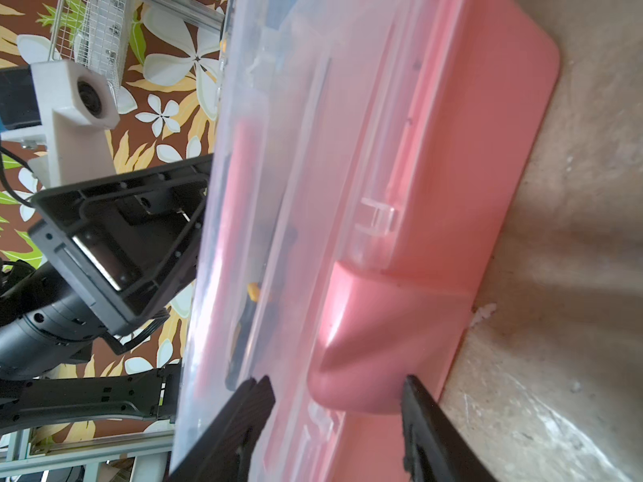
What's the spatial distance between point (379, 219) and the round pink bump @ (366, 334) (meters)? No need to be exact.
0.04 meters
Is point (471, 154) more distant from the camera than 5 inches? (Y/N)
N
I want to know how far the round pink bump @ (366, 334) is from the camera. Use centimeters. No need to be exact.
10 centimeters
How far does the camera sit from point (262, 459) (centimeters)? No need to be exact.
11 centimeters
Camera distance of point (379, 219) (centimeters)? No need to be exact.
9 centimeters
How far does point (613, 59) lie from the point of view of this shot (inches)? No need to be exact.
4 inches
